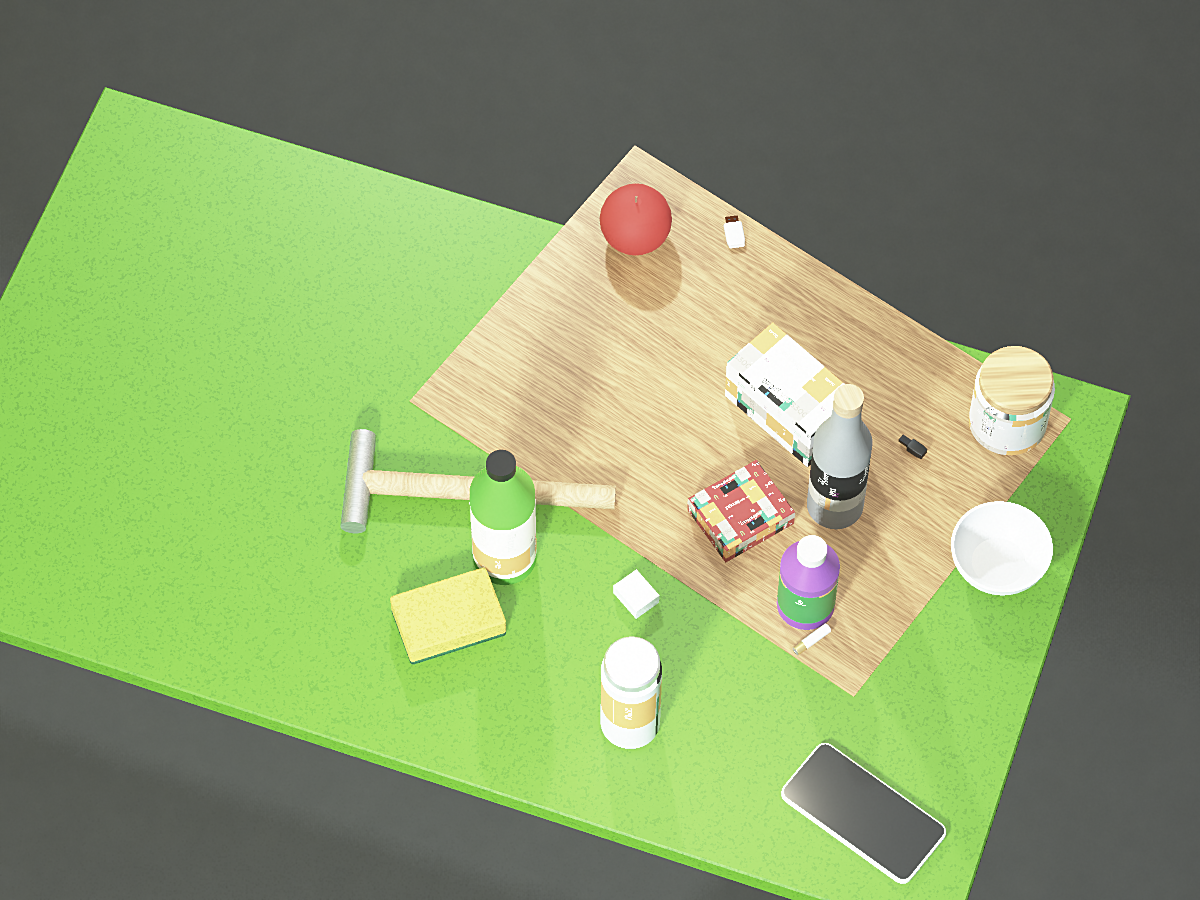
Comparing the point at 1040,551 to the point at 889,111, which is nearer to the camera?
the point at 1040,551

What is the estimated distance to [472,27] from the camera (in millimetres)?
5055

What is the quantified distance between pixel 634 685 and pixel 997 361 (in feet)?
1.81

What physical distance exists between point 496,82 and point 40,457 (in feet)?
3.97

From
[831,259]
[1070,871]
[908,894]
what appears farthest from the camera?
[831,259]

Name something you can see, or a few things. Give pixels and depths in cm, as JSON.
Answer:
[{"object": "bottle", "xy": [808, 583], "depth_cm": 383.1}, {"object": "box", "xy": [741, 511], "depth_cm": 394.6}]

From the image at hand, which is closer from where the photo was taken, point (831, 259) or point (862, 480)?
point (862, 480)

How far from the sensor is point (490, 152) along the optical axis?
4961mm

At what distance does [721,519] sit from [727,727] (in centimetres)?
22.5

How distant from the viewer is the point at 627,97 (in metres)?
5.00

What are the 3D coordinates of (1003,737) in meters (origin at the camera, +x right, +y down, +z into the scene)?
(0.411, 0.293, 3.857)

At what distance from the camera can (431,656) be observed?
12.767 ft

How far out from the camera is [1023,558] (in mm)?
3948

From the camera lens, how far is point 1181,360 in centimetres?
481.6

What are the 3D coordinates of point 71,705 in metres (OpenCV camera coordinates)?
(-0.640, 0.309, 4.581)

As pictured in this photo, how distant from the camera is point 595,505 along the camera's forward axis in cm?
396.3

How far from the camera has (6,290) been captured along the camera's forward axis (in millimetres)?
4103

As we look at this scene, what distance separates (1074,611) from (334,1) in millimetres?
1305
